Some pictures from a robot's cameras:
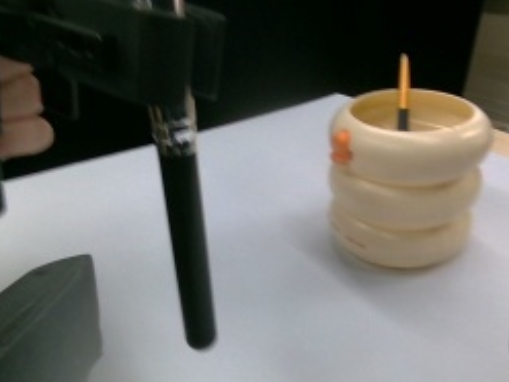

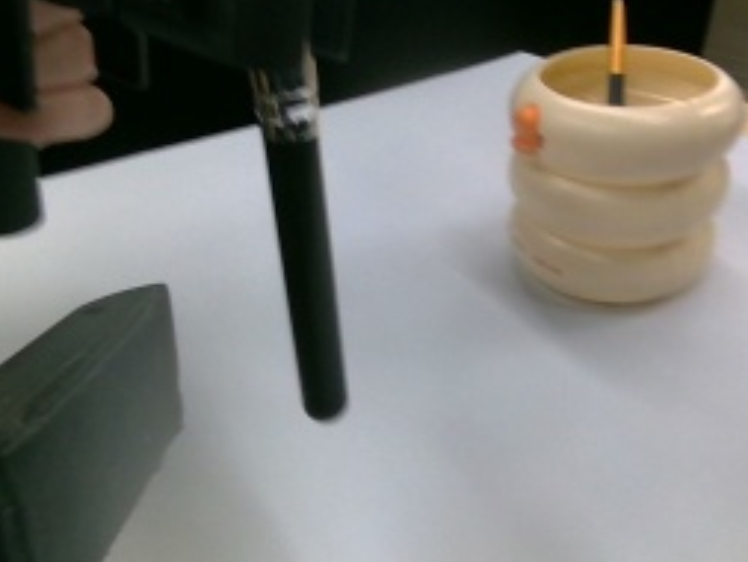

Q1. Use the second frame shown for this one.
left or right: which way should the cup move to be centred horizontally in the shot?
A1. Left

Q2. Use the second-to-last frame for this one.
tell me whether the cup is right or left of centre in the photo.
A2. Right

